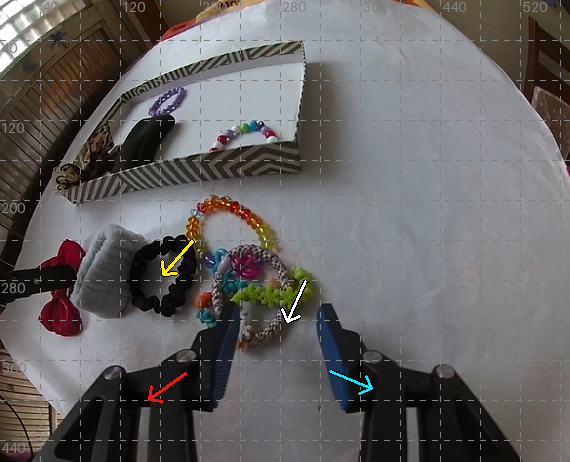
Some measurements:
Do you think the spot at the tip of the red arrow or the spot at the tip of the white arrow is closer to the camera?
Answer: spot at the tip of the red arrow
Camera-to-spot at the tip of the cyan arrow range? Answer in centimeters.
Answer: 6
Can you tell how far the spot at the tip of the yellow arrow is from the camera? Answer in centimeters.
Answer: 18
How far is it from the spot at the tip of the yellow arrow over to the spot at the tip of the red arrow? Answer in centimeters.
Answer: 14
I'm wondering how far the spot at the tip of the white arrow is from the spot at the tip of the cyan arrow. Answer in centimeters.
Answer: 9
